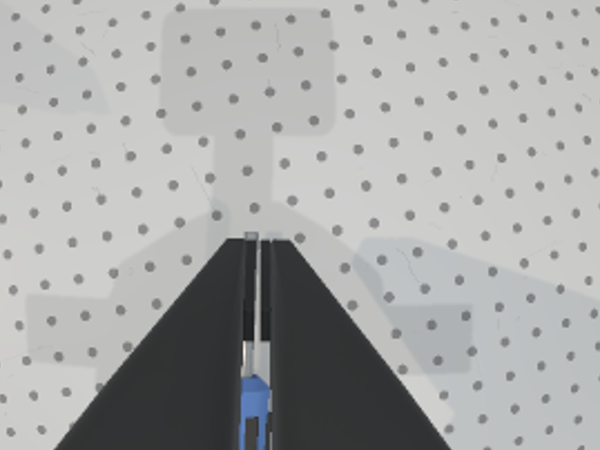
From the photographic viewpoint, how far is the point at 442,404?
6.44 inches

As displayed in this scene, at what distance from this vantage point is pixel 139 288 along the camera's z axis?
0.527 feet

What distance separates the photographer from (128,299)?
0.160 m

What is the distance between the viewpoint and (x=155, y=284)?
16.1cm

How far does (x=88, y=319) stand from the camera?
0.522 ft

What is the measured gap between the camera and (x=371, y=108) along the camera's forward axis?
168 millimetres
